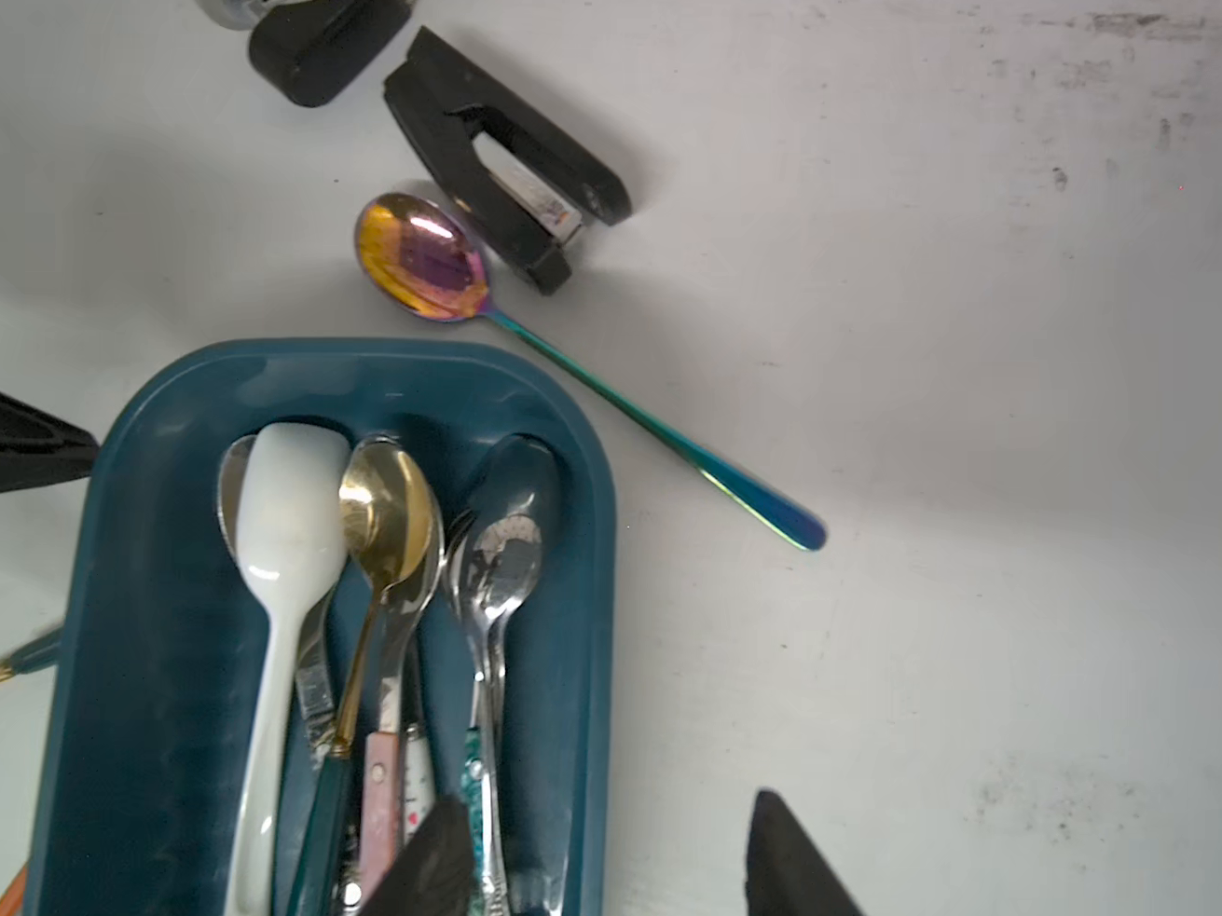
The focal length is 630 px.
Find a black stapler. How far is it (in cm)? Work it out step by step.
Position in the image: (458, 114)
Edges: (390, 74), (575, 230)
Span in the image = sqrt((575 - 390)^2 + (230 - 74)^2) = 242 px
True span: about 9.3 cm
Distance = focal length * true span / span in the image = 630 * 9.3 / 242 = 24.2 cm
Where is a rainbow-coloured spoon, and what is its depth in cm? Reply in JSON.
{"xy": [415, 250], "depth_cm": 23.7}
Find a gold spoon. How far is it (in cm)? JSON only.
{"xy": [17, 665], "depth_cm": 25.5}
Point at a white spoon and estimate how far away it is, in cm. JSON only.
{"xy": [290, 526], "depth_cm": 22.4}
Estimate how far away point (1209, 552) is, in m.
0.213
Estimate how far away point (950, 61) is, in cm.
24.6
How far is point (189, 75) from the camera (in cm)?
28.1
